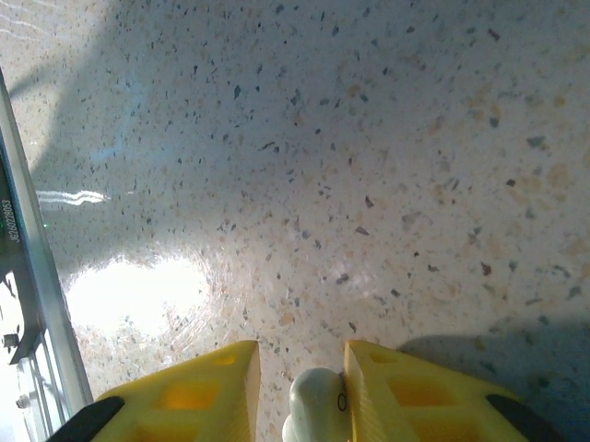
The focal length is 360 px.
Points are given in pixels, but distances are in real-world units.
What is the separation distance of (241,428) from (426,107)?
3.08 inches

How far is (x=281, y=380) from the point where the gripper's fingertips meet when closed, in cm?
2.4

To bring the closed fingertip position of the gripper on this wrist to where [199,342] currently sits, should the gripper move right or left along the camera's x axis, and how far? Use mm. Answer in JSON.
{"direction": "left", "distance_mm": 39}

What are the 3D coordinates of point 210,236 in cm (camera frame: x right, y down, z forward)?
(-3.2, 0.4, 13.4)

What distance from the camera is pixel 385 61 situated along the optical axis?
0.088 metres

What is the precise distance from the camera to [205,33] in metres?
0.134

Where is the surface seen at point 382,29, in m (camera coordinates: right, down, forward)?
(0.021, -0.048, 0.089)

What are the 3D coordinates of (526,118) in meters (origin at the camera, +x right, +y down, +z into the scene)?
(0.045, -0.021, 0.070)

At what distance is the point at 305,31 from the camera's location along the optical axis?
0.104 metres

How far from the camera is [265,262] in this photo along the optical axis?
11.6 cm

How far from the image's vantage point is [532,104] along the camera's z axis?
0.069 m

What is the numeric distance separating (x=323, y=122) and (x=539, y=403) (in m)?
0.081

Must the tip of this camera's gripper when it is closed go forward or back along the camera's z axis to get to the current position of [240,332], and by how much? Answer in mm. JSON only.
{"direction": "forward", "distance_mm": 31}

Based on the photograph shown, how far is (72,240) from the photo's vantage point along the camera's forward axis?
0.222 m

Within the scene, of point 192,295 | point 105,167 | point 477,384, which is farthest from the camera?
point 105,167

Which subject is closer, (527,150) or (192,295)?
(527,150)

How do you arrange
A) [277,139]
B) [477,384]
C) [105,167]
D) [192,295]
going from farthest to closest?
[105,167], [192,295], [277,139], [477,384]

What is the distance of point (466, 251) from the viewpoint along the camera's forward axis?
0.077 m

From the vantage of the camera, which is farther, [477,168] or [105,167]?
[105,167]

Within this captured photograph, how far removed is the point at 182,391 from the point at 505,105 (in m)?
0.087

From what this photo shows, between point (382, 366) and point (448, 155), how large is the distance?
0.157 feet

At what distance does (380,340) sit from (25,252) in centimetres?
30.7

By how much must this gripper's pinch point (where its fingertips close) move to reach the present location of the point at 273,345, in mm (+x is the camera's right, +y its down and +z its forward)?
(-9, 4, 21)

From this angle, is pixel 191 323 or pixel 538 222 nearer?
pixel 538 222

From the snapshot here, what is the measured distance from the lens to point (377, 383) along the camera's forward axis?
0.067 meters

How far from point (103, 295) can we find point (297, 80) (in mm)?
159

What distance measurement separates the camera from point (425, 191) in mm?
83
